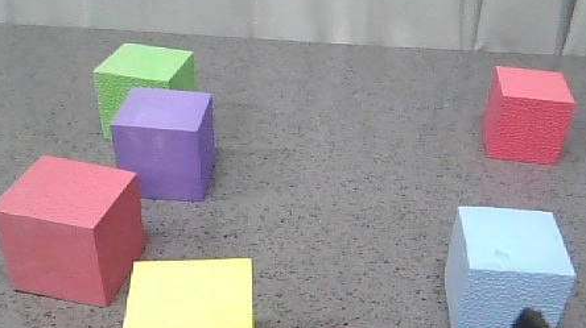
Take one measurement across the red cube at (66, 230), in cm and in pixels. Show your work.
Real size ≈ 8.3 cm
Endpoints: (54, 297), (79, 162)
Size in pixels = √((79 − 54)² + (297 − 162)²) = 137 px
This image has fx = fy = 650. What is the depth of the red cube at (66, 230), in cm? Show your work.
Depth = focal length × real size / size in pixels = 650 × 8.3 / 137 = 39.4 cm
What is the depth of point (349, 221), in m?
0.481
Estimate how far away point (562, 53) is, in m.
0.785
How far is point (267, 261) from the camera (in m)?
0.439
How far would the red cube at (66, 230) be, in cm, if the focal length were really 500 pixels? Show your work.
Depth = focal length × real size / size in pixels = 500 × 8.3 / 137 = 30.3 cm
